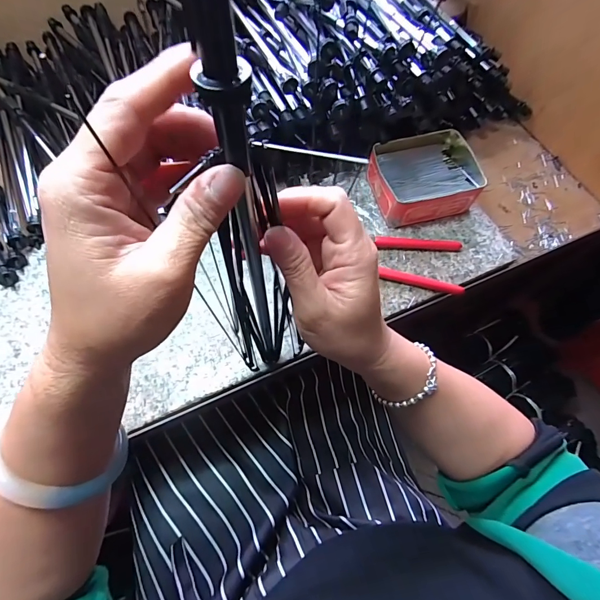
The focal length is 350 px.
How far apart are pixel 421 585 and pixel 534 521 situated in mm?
90

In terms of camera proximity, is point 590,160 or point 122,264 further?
point 590,160

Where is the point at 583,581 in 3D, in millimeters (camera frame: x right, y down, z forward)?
(159, 158, 199)

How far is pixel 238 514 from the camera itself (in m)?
0.427

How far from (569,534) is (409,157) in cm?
41.5

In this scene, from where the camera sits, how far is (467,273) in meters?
0.428

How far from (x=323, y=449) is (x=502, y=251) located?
34.0cm

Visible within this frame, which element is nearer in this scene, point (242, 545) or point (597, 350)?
point (242, 545)

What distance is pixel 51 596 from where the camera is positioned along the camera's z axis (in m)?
0.191

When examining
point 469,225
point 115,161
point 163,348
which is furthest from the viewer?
point 469,225

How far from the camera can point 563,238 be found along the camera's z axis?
0.475 metres

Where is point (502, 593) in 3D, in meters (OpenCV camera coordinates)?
(0.125, 0.181, 0.218)

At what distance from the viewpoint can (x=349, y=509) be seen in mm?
437

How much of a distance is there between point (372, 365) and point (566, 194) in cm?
47.2

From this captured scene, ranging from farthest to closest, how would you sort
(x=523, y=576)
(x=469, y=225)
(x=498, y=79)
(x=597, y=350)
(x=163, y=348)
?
(x=597, y=350), (x=498, y=79), (x=469, y=225), (x=163, y=348), (x=523, y=576)

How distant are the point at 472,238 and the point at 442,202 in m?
0.062

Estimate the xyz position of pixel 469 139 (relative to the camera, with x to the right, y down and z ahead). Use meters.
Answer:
(0.261, -0.248, 0.546)

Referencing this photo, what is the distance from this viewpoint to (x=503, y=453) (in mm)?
270

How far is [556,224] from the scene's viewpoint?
485 mm

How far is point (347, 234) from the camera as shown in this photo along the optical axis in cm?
19.6

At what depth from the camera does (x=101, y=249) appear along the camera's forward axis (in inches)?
5.15

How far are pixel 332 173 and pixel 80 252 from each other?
0.407m
